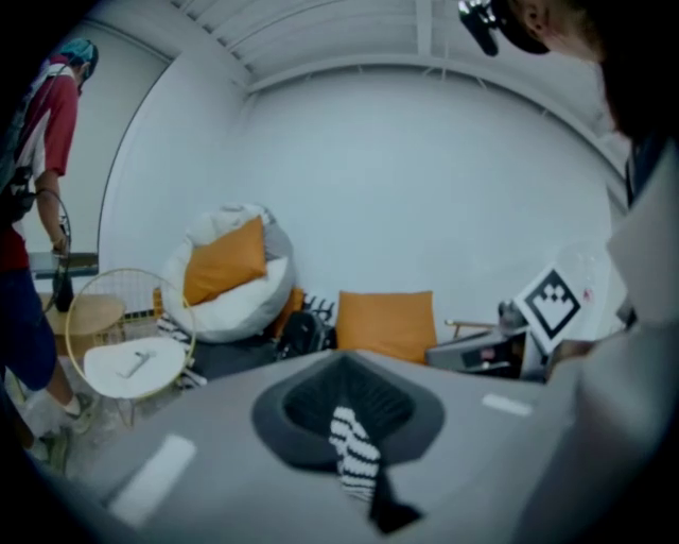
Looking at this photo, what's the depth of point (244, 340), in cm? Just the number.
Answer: 75
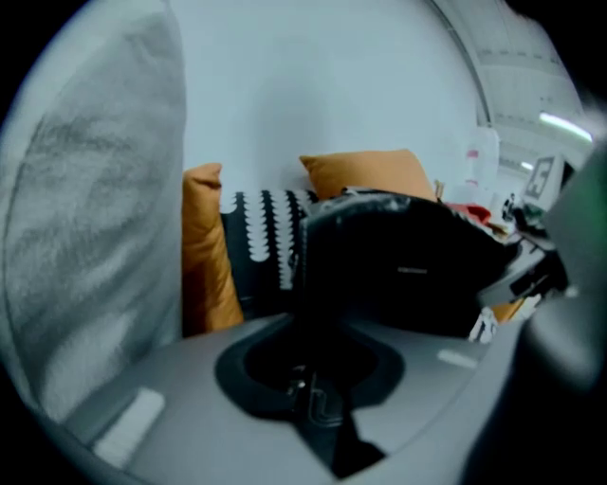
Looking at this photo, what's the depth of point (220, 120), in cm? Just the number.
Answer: 25
